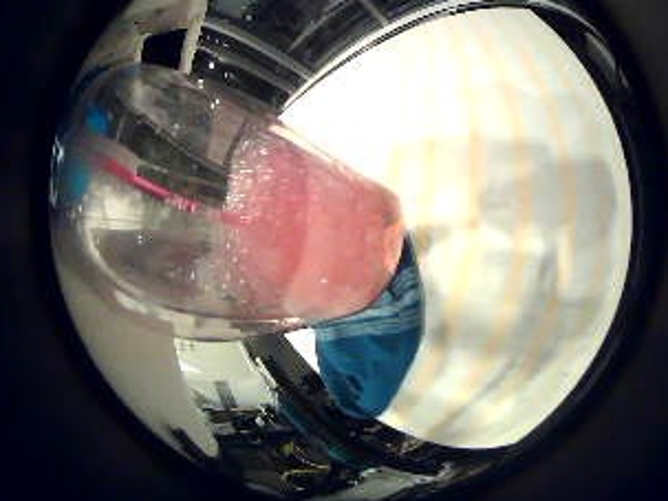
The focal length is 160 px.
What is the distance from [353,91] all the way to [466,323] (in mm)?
573

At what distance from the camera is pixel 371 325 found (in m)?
0.242

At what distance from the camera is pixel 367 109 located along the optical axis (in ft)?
0.940

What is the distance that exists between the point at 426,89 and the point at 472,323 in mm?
390

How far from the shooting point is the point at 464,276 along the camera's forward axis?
0.569 ft

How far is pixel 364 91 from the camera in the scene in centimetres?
29.2

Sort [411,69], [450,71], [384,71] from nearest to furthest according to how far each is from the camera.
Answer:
[450,71] < [411,69] < [384,71]

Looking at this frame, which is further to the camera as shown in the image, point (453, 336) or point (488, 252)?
point (453, 336)

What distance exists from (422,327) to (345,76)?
27.91 inches

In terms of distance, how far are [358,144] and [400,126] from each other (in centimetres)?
10.2

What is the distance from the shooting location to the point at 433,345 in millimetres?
198

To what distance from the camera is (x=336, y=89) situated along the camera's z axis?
1.276 ft

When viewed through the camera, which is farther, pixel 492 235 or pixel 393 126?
pixel 393 126

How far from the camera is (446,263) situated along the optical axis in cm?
19.0

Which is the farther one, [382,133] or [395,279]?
[382,133]

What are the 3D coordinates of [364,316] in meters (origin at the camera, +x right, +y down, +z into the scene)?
(0.044, 0.102, 0.250)

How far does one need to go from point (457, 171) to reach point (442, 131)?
2.95 inches

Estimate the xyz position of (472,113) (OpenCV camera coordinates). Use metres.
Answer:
(0.206, -0.186, 0.134)

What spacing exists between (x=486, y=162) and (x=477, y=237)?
0.331ft

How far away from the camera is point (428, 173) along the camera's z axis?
200 mm

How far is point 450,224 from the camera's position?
0.600ft

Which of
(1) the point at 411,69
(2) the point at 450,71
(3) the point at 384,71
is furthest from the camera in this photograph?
(3) the point at 384,71

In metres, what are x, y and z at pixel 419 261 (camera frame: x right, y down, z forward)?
(0.118, 0.020, 0.218)
